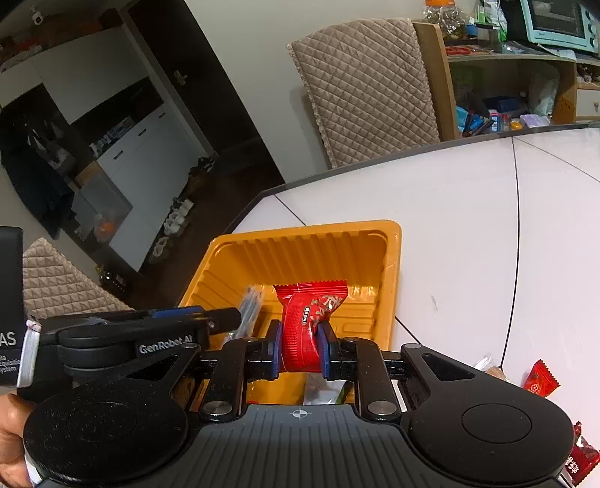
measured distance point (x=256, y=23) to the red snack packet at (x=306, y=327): 1194 millimetres.
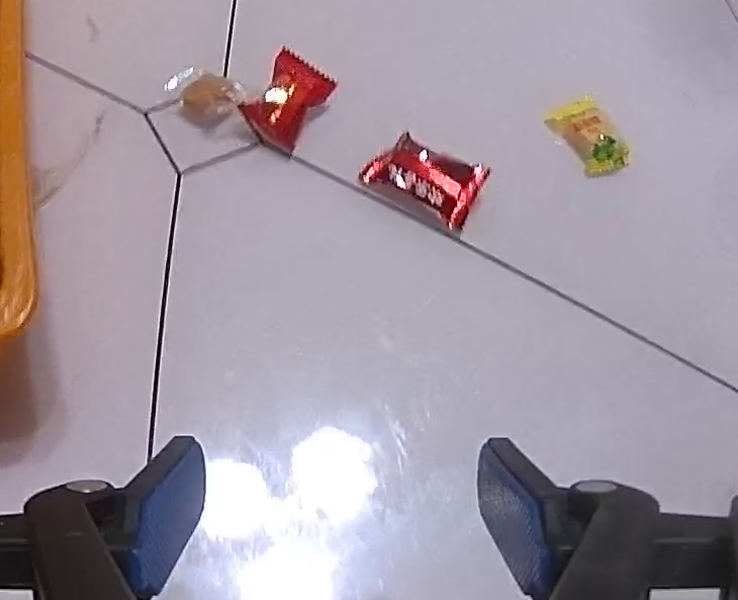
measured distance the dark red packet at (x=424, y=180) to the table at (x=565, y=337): 98 millimetres.
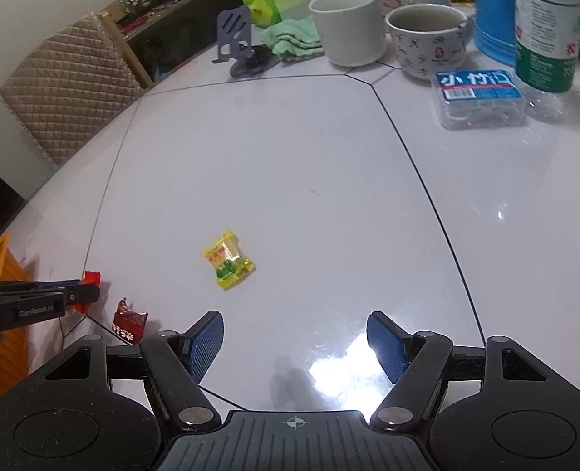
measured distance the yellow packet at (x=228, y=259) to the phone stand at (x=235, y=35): 338 millimetres.
